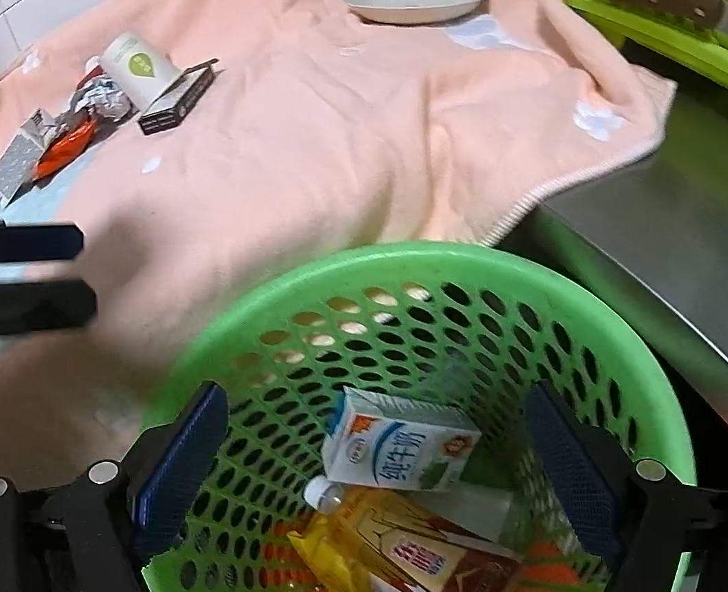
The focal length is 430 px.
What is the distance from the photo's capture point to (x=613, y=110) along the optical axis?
238 mm

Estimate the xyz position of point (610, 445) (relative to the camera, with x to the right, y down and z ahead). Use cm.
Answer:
(5.4, 3.4, 7.8)

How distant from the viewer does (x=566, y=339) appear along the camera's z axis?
21.8 cm

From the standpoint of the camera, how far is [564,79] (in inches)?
10.42

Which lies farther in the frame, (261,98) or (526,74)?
(261,98)

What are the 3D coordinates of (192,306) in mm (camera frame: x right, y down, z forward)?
(-97, 7, 226)

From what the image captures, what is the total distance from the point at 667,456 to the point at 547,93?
24.5cm

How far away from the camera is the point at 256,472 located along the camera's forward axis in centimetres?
27.8

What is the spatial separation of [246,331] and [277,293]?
0.095ft

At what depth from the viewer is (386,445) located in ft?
0.98

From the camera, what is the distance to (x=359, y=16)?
434mm

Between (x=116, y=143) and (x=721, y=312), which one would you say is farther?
(x=116, y=143)

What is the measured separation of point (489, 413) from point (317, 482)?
0.506 feet

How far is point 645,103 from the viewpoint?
0.710 feet

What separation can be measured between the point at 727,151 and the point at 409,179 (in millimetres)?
242

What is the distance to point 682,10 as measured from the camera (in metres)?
0.19

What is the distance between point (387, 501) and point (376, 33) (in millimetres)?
453

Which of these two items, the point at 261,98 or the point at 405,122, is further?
the point at 261,98

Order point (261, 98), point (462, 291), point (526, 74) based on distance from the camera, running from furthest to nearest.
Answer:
1. point (261, 98)
2. point (526, 74)
3. point (462, 291)

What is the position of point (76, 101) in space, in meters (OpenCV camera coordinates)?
(-0.317, -0.206, 0.348)

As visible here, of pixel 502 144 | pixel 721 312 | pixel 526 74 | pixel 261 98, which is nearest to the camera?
pixel 721 312

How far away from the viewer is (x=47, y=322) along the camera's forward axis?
0.11 metres

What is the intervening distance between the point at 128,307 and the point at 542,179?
0.24 meters
